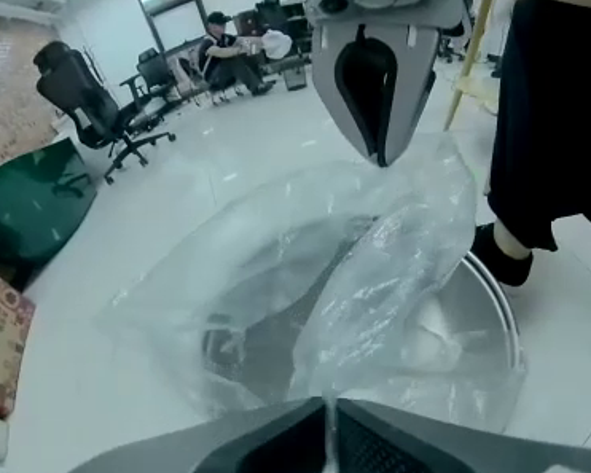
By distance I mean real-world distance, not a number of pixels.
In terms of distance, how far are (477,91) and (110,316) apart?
4.602 feet

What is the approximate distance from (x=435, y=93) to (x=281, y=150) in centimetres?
126.9

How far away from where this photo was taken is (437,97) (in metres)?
1.409

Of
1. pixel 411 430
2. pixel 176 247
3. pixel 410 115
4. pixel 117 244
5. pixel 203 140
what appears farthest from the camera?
pixel 203 140

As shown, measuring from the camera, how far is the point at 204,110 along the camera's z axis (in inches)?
101.85

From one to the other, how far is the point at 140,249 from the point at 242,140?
861 millimetres

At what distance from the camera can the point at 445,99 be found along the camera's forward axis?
1.372 m

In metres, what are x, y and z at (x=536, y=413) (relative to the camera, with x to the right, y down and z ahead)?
(0.419, 0.290, 0.221)

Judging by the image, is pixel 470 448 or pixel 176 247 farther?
pixel 176 247

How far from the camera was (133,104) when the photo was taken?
63.19 inches

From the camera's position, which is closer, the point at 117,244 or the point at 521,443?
the point at 521,443

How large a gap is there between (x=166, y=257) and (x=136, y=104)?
1571 mm

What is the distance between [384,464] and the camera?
0.185 feet

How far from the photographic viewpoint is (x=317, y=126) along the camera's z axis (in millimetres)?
1318

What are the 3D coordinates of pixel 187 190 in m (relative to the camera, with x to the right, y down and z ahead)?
(-0.518, -0.231, 1.144)

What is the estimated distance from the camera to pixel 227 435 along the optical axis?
0.062m

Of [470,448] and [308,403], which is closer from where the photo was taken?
[470,448]

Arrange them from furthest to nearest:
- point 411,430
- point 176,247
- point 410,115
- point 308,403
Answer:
point 176,247
point 410,115
point 308,403
point 411,430

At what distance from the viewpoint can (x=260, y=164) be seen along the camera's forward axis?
111.5cm

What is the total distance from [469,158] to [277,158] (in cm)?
80.6

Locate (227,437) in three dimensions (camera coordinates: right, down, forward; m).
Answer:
(-0.025, 0.064, 0.061)

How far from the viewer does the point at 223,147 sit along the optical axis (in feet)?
4.742

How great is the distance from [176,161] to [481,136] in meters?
1.731
